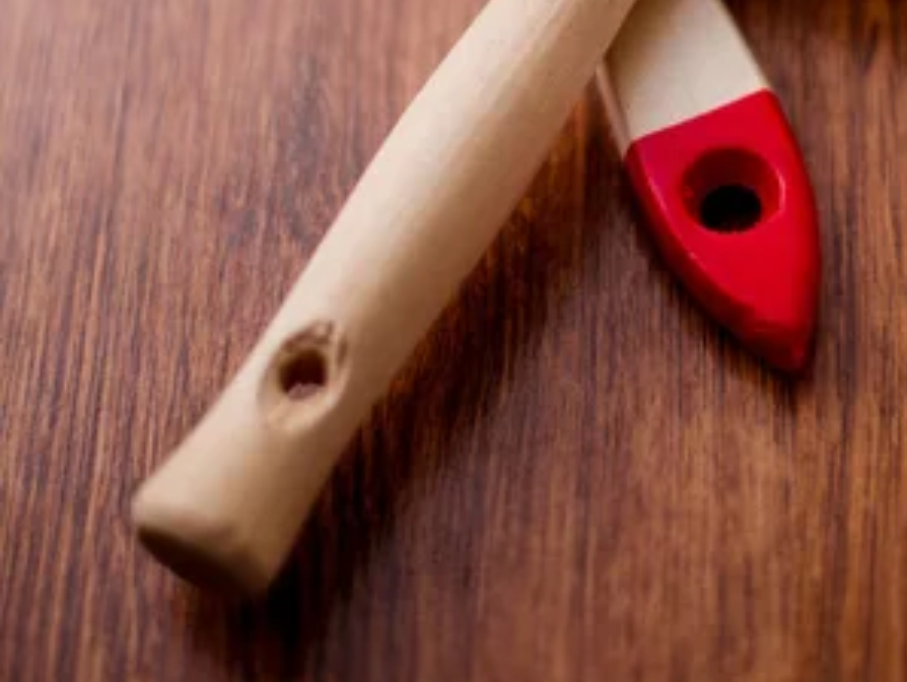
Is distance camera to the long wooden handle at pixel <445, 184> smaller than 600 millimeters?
yes
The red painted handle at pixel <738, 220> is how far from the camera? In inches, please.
16.4
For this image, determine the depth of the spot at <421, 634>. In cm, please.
38.2
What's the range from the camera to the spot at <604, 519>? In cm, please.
39.1
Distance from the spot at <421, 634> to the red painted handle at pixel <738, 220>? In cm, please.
8.0
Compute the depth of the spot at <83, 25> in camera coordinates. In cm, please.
43.7
